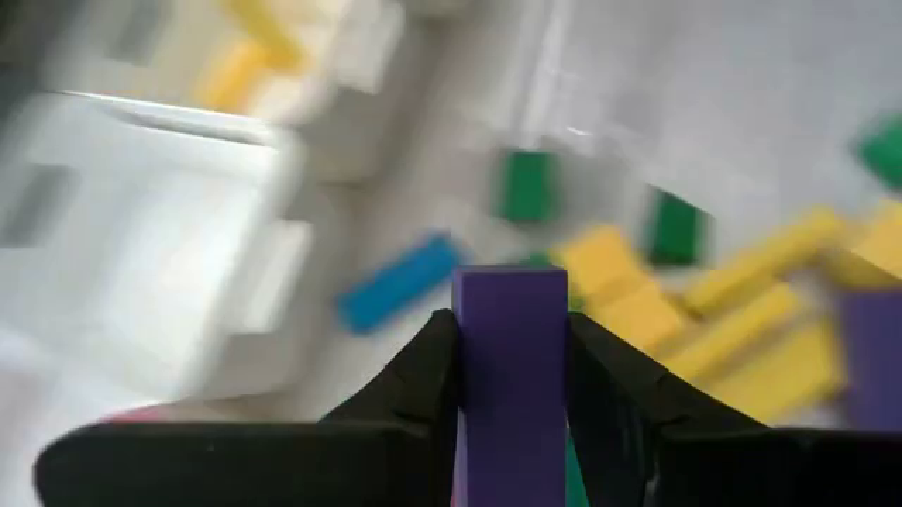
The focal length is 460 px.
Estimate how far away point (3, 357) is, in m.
0.280
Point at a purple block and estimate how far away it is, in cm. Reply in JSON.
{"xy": [509, 297], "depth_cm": 9.3}
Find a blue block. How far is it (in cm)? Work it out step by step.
Location: (424, 266)
Endpoints: (343, 321), (455, 246)
Size in the image = sqrt((455 - 343)**2 + (321 - 246)**2) = 135 px
True size ~ 7.4 cm
Depth = focal length * true size / size in the image = 460 * 7.4 / 135 = 25.2 cm
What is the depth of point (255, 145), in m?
0.258
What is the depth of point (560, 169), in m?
0.264
